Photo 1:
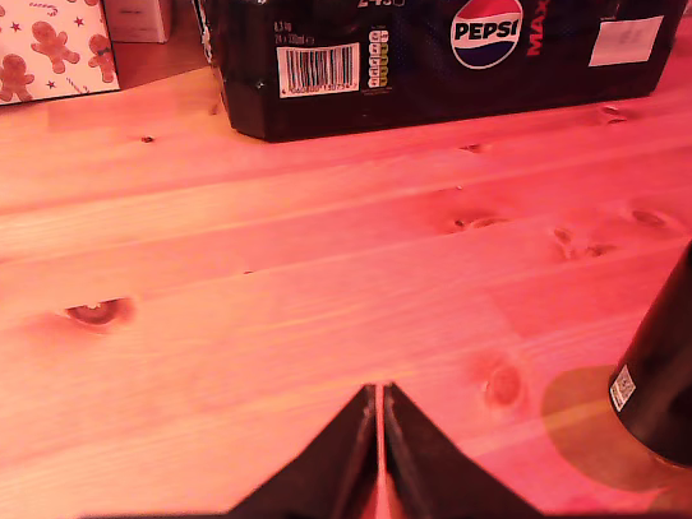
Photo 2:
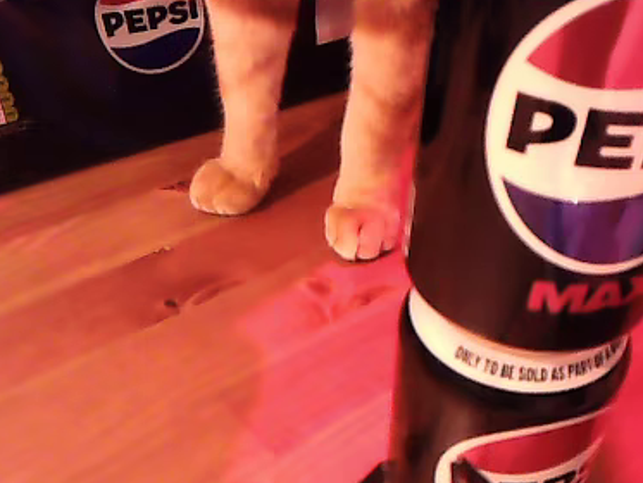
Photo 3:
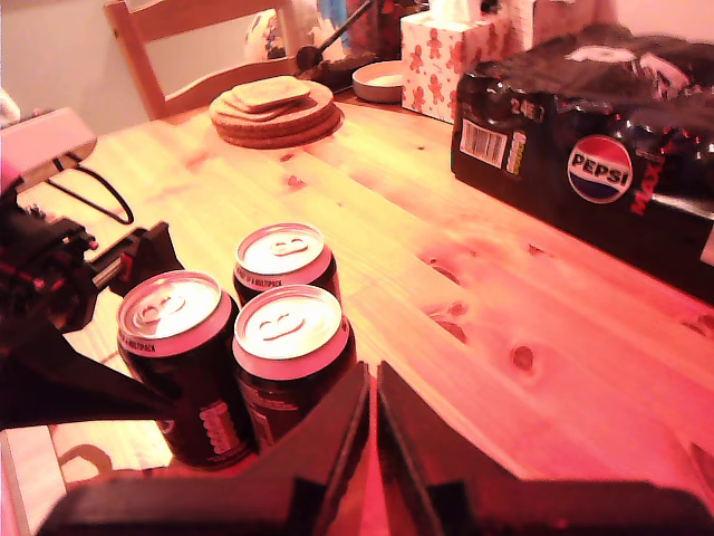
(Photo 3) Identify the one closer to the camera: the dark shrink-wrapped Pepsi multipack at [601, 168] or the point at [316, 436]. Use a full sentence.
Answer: Between the dark shrink-wrapped Pepsi multipack at [601, 168] and the point at [316, 436], the one more in the foreground is the point at [316, 436].
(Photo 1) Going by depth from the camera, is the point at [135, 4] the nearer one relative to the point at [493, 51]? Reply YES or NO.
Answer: NO
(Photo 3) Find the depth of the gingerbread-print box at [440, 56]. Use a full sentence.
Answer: Measured from the camera, the gingerbread-print box at [440, 56] is 671 mm away.
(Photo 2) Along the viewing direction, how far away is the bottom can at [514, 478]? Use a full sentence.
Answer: The image puts the bottom can at [514, 478] at a depth of 200 mm.
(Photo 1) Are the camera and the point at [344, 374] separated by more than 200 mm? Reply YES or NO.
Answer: YES
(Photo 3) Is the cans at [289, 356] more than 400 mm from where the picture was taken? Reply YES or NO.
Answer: NO
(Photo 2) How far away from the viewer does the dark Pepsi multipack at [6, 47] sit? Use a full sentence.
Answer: The z-distance from the camera to the dark Pepsi multipack at [6, 47] is 397 mm.
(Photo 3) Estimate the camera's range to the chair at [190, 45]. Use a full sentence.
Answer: The distance from the camera to the chair at [190, 45] is 1768 mm.
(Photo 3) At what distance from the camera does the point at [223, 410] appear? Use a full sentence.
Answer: The depth of the point at [223, 410] is 283 mm.
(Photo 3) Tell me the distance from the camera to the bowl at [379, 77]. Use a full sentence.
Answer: Seen from the camera, the bowl at [379, 77] lies at a depth of 834 mm.
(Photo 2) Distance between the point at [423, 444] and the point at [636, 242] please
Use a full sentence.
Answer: The distance from the point at [423, 444] to the point at [636, 242] is 90 mm.
